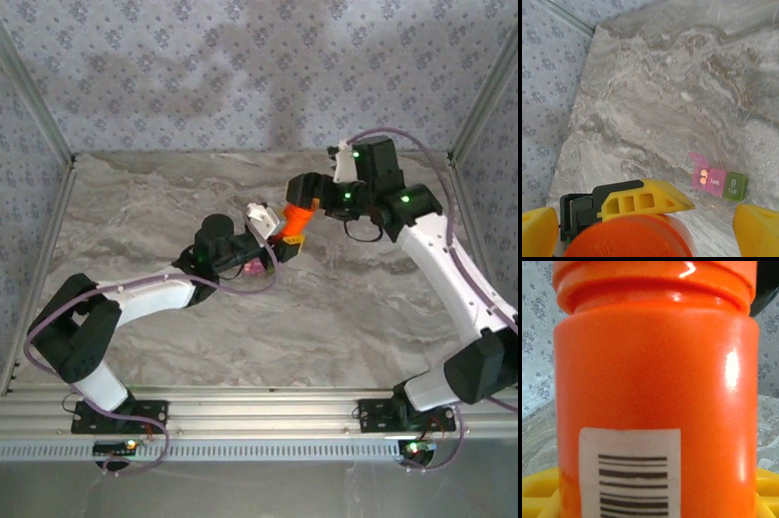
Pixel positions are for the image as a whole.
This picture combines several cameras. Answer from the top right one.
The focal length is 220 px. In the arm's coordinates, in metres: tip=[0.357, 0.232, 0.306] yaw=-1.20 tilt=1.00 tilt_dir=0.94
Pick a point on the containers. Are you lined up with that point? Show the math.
Containers: at (720, 182)
Going straight down, the gripper lands at: (645, 216)
Gap right in the image ≈ -0.070 m, after correcting for the viewing angle (in raw pixels, the point is right of the landing spot)
Gap up in the image ≈ 0.044 m
Image right, in the arm's axes = (cos(yaw), sin(yaw)) = (cos(-1.20), sin(-1.20)) = (0.362, -0.932)
Image up, in the arm's axes = (-sin(yaw), cos(yaw)) = (0.932, 0.362)
Move = gap right × image right + gap up × image up = -0.070 × (0.362, -0.932) + 0.044 × (0.932, 0.362) = (0.016, 0.081) m
Goal = tip + move = (0.357, 0.232) + (0.016, 0.081) = (0.373, 0.313) m
Distance to move = √(0.016² + 0.081²) = 0.083 m
Lined up (within 0.02 m)? 0.083 ≥ 0.02, so no
